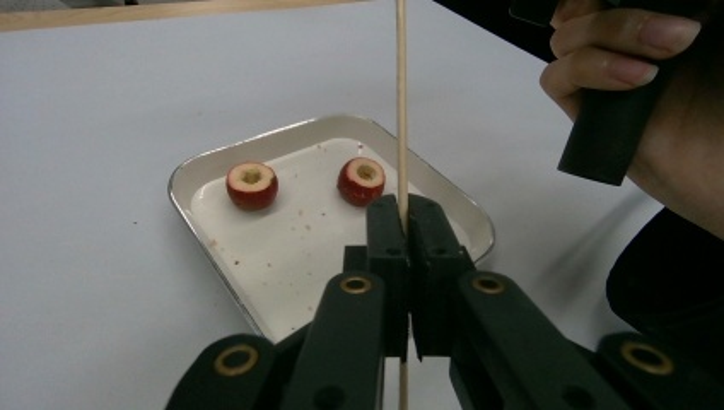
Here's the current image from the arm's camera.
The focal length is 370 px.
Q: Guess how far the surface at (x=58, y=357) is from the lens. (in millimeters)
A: 152 millimeters
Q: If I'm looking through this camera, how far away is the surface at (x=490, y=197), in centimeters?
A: 27.1 centimeters
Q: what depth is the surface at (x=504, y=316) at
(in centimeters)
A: 6.0 centimeters
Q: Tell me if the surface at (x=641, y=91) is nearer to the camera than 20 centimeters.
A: yep
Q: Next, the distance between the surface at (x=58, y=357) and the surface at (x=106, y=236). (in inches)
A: 2.5 inches
